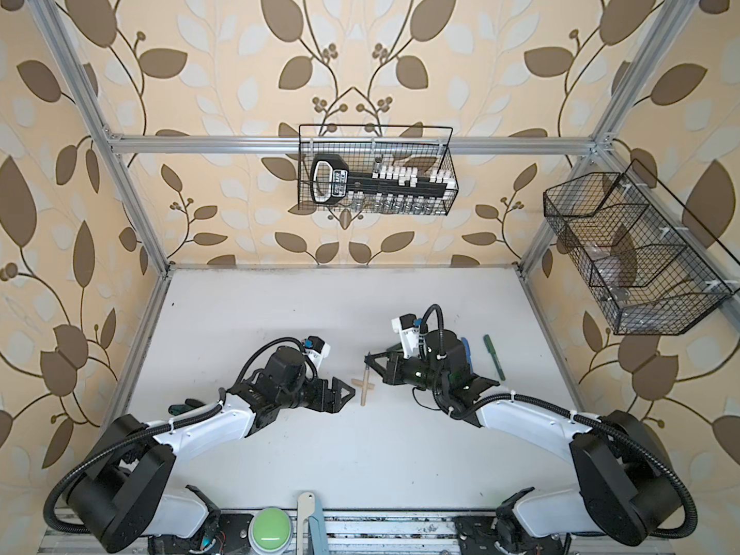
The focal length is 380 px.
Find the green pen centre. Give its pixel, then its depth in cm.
(487, 339), 104.6 cm
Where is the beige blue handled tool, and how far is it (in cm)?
(310, 511), 74.6 cm
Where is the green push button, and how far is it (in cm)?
(270, 530), 73.8 cm
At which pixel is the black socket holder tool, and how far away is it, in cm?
(330, 181), 84.8 cm
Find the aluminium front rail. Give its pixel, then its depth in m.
(359, 535), 0.763 m
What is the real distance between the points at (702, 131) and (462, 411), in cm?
66.6
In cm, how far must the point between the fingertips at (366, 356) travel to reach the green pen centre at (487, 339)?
40.5
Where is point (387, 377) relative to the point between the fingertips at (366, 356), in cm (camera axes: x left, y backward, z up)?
-2.9, 9.6, -2.8
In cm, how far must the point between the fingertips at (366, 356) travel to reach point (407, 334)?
11.4
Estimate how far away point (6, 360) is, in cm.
66.6
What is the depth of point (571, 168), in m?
0.989
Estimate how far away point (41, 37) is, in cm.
75.0
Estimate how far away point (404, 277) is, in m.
1.210
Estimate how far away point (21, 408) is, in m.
0.699
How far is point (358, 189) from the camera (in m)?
0.860
